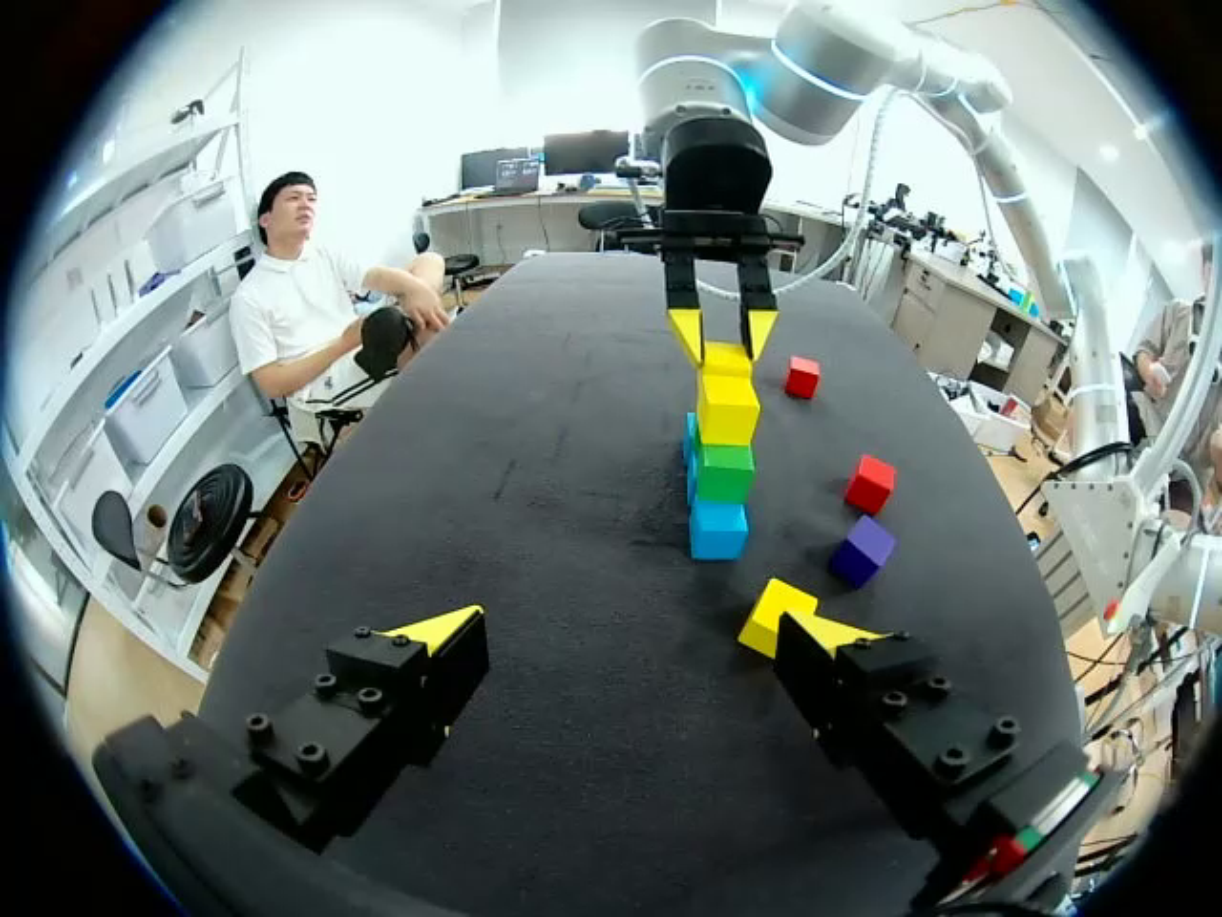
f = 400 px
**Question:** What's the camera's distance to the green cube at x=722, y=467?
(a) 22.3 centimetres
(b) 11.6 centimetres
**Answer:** a

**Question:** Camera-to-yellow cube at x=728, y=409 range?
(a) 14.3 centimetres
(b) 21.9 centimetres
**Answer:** b

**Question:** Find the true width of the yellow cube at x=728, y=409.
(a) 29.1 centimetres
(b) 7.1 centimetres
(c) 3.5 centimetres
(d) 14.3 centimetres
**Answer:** c

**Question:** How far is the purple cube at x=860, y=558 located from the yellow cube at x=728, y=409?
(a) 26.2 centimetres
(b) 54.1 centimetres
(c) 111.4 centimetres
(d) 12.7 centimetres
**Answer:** d

